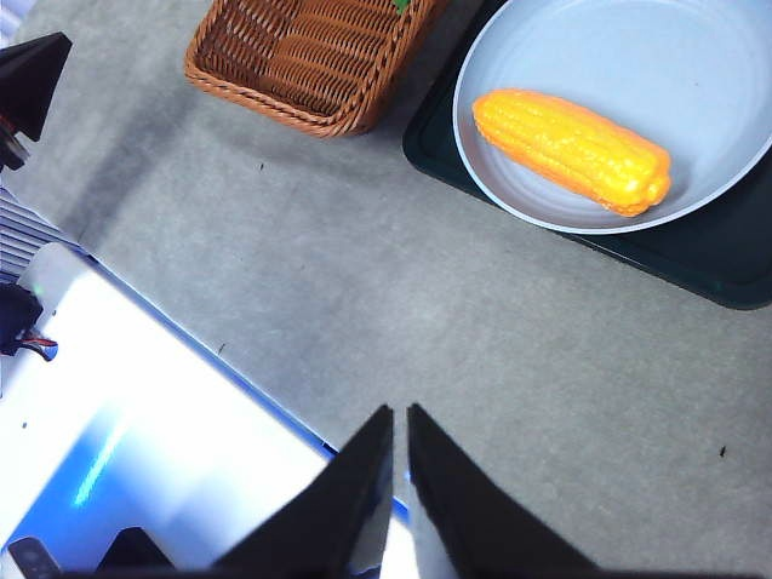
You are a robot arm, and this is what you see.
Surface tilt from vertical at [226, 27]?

20 degrees

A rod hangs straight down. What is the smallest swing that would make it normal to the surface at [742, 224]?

2 degrees

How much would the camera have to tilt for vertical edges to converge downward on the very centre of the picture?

29 degrees

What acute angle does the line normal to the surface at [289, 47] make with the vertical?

3 degrees

